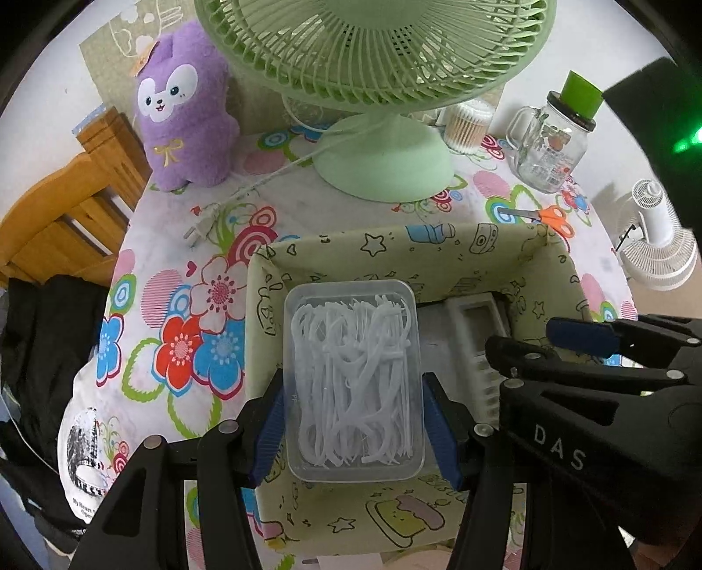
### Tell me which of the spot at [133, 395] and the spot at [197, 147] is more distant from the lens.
spot at [197, 147]

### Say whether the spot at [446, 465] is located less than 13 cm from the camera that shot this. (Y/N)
Y.

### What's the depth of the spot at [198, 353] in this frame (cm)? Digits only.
20.7

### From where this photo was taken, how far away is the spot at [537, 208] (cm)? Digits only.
27.8

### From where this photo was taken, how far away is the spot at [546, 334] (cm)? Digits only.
14.3

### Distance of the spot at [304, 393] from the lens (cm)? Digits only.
10.7

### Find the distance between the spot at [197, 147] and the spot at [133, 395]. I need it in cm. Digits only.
27.2

